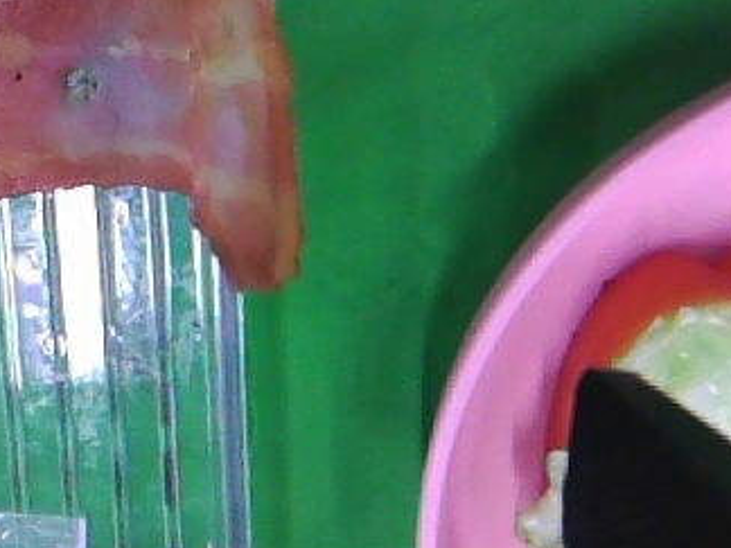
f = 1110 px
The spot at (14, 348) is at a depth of 23 centimetres.
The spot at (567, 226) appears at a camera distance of 20 centimetres.
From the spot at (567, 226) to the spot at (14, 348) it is 12 centimetres.
